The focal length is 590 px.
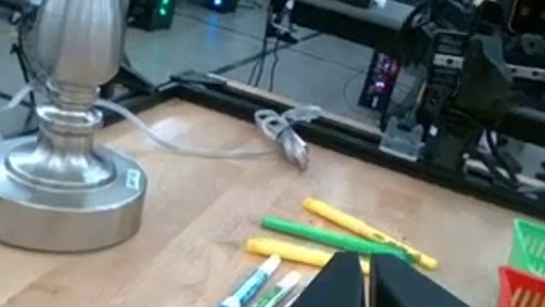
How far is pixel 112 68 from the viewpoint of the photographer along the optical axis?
1.386 ft

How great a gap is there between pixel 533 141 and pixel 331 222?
62.7 cm

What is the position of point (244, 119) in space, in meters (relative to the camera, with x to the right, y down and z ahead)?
(-0.036, -0.044, 0.784)

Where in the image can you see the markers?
(262, 300)

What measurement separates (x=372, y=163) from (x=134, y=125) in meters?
0.297

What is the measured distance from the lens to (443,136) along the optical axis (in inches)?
29.10

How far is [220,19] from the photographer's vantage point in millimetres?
5176

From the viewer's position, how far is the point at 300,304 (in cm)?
8.2

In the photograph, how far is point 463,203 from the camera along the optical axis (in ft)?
2.300

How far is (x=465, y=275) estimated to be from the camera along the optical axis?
0.527m

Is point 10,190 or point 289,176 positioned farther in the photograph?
point 289,176

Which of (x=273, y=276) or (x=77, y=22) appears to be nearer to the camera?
(x=77, y=22)

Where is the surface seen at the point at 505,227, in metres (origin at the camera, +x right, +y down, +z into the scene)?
(0.269, 0.085, 0.664)

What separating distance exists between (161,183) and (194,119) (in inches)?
7.77

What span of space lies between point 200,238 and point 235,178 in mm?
139

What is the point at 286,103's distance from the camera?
2.816ft

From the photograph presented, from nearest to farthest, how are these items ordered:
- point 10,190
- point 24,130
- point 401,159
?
point 10,190, point 24,130, point 401,159

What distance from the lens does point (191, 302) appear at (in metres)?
0.397
